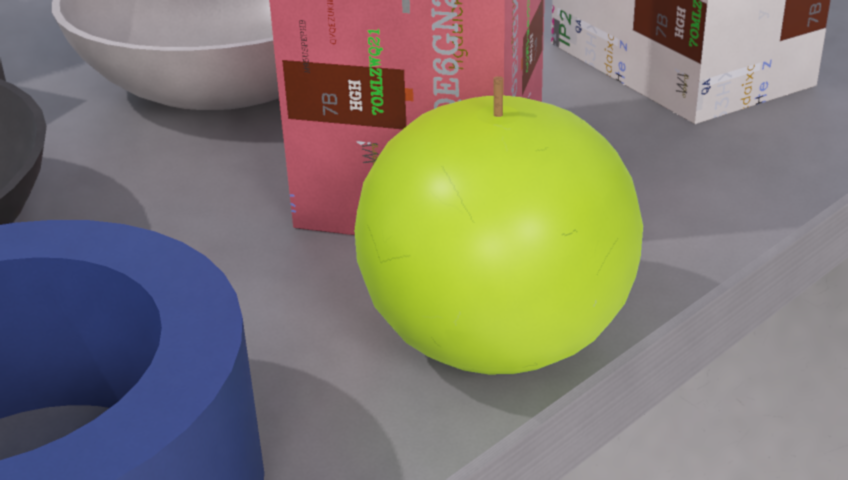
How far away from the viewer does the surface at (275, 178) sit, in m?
roughly 0.42 metres
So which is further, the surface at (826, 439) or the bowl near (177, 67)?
the surface at (826, 439)
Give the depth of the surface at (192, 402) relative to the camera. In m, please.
roughly 0.24 metres
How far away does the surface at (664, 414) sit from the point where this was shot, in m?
roughly 1.27 metres
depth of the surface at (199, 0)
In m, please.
roughly 0.52 metres
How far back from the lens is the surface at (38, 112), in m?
roughly 0.38 metres
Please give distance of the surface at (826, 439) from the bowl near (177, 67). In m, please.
roughly 1.00 metres
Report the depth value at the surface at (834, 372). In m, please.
roughly 1.32 metres
